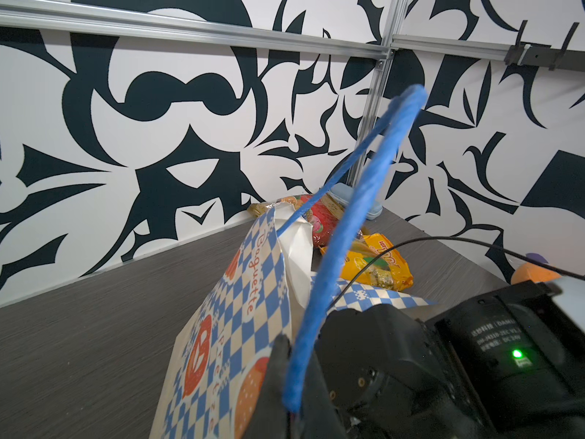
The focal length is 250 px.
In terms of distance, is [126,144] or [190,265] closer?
[126,144]

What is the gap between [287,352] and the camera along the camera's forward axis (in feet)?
0.276

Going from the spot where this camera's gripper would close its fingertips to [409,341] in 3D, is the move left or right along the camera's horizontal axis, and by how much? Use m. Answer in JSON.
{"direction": "right", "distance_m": 0.069}

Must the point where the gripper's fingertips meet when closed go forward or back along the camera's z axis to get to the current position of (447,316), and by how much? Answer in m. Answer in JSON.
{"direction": "forward", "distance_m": 0.092}

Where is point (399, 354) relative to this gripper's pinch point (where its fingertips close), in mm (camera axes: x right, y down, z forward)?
(58, 19, 38)

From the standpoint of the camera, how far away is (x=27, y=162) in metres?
0.375

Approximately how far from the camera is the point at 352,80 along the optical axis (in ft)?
2.395

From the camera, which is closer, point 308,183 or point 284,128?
point 284,128

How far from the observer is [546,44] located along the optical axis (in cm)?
49.6

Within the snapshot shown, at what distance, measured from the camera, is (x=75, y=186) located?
42.8 cm

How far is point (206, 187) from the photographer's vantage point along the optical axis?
593 millimetres

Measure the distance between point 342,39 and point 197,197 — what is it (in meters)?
0.532

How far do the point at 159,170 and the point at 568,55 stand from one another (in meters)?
0.834

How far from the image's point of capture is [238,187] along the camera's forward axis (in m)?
0.654

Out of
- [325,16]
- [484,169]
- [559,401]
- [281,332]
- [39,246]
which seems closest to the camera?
[281,332]

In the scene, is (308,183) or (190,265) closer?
(190,265)

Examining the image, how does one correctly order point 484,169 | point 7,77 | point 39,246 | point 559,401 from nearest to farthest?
1. point 559,401
2. point 7,77
3. point 39,246
4. point 484,169

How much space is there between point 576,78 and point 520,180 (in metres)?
0.207

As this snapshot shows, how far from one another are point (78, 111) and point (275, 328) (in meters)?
0.481

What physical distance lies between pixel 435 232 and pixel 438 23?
21.54 inches

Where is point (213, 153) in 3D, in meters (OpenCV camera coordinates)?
(-0.184, -0.146, 0.563)

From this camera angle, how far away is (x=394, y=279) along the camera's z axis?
0.512 metres

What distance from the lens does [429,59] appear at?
0.666 metres

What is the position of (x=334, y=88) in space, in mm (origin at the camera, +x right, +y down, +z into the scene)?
(123, -357, 702)

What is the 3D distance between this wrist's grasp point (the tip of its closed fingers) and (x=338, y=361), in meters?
0.073

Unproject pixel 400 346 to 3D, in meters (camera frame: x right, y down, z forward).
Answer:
(0.059, 0.064, 0.137)

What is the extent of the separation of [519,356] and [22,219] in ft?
2.099
